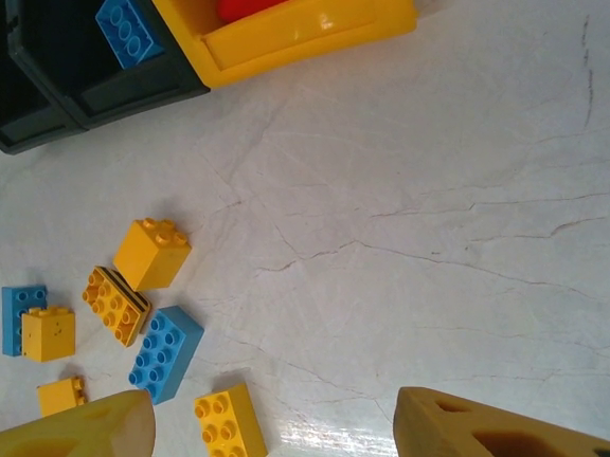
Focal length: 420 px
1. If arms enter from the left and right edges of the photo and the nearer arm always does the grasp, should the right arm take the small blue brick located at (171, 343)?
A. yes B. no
B
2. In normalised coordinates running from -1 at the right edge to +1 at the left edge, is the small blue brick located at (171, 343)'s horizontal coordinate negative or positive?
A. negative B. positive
B
